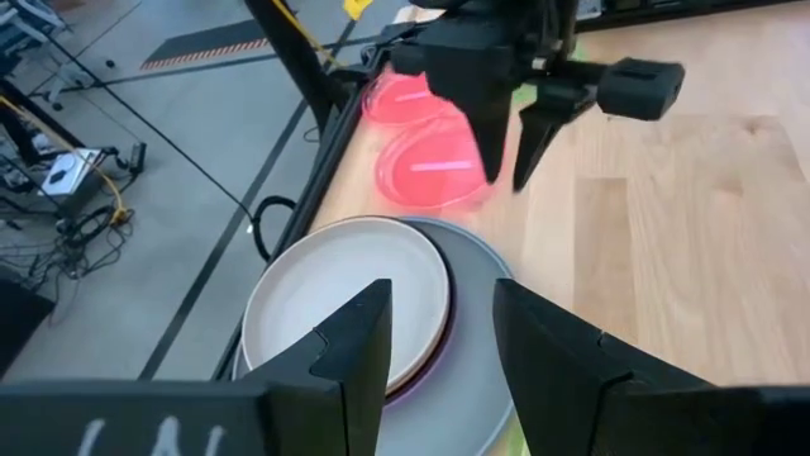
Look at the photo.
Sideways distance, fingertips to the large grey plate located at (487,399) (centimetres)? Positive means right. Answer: 5
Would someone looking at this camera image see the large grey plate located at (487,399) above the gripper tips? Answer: no
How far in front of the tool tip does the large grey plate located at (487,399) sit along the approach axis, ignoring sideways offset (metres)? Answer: 0.15
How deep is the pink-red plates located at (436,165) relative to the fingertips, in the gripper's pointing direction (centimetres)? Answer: 40
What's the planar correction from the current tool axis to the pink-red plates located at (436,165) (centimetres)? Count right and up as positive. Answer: [2, -4]
